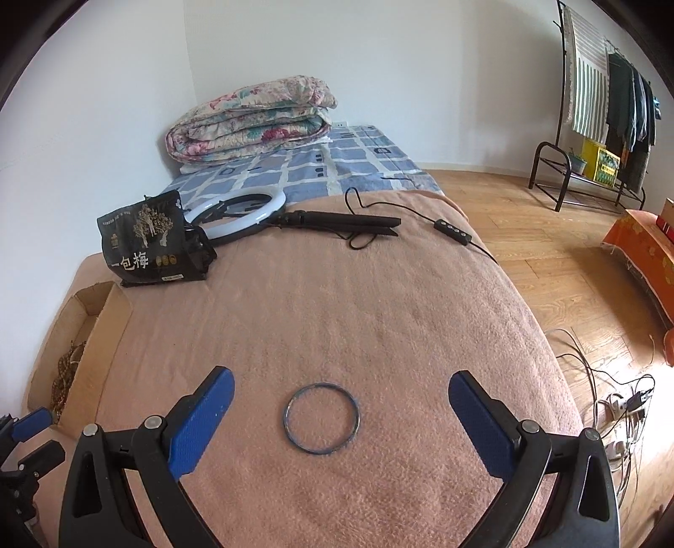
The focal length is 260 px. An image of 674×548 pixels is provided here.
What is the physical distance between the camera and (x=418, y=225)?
42.9 cm

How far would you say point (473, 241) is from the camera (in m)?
0.394

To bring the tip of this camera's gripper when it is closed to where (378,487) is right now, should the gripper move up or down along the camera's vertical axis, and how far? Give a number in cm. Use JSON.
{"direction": "down", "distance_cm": 12.5}

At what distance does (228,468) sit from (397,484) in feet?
0.501

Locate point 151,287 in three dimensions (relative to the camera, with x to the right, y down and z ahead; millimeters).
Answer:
(-339, -11, 381)

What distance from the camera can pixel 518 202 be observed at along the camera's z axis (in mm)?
1169

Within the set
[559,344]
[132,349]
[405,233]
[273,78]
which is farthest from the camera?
[273,78]

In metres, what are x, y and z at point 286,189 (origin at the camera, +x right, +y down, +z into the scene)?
(-0.136, -0.265, 0.620)

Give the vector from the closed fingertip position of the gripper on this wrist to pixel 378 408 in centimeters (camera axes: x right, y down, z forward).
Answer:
(3.5, 7.0, 9.2)

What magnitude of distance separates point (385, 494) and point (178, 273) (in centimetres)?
40.8

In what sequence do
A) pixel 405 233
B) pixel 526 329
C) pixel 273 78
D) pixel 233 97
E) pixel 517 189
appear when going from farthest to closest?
pixel 517 189 → pixel 273 78 → pixel 233 97 → pixel 405 233 → pixel 526 329

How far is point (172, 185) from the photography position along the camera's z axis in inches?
34.91

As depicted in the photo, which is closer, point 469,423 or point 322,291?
point 469,423

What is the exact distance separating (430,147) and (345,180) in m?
1.157

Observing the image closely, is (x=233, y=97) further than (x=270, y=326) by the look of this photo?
Yes

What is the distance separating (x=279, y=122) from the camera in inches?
34.58

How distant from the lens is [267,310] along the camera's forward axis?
1.049 ft

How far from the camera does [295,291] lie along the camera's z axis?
0.340 metres

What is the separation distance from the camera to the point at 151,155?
0.770 meters

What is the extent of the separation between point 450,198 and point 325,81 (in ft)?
3.149

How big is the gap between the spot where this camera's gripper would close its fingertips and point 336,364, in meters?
0.135

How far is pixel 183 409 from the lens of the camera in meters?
0.074

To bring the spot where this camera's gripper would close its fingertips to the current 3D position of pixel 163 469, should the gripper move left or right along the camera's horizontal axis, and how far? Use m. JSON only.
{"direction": "left", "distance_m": 0.049}

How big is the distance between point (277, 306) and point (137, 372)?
22.2cm

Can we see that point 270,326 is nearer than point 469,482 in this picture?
No

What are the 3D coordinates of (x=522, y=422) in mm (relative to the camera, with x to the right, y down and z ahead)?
(62, 44, 63)

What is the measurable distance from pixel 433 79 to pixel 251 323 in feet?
5.401
